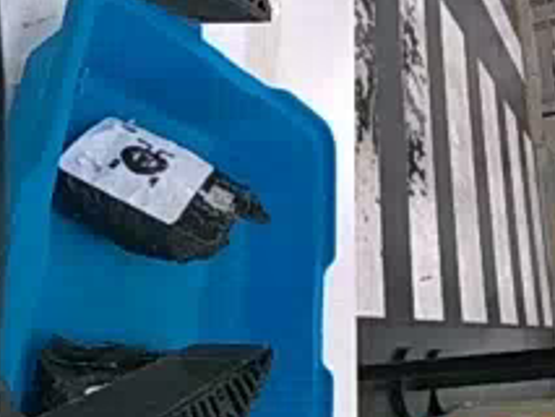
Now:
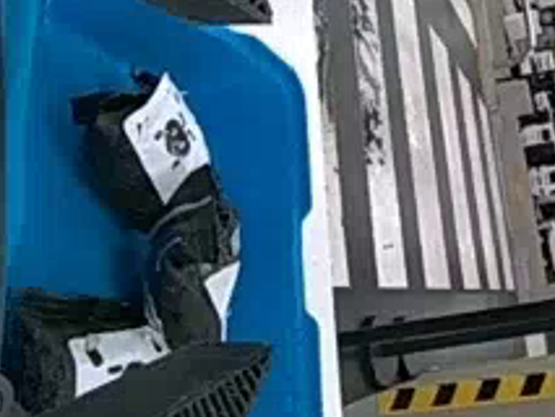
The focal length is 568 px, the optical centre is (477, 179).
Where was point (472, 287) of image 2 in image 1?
[510, 322]
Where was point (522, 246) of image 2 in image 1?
out of view
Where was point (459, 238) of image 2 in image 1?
[499, 272]
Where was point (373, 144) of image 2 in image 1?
[416, 176]
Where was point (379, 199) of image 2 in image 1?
[419, 229]
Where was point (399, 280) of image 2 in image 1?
[436, 312]
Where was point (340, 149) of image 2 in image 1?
[382, 179]
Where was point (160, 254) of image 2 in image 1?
moved
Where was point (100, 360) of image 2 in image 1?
hidden
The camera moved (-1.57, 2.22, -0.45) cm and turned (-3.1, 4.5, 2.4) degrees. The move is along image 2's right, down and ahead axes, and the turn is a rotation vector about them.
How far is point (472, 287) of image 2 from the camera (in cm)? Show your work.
Same point in image 1: (510, 322)
Lens distortion: small
With the camera's turn undone = (510, 322) rotated by (3.1, -4.5, -2.4) degrees = (470, 289)
Shift in x = 470 - 472 = -2 px, too small to triangulate
Estimated depth ≈ 458.3 cm
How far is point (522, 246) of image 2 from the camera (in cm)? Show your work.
Same point in image 1: out of view, so can't triangulate
Estimated depth ≈ 748.2 cm
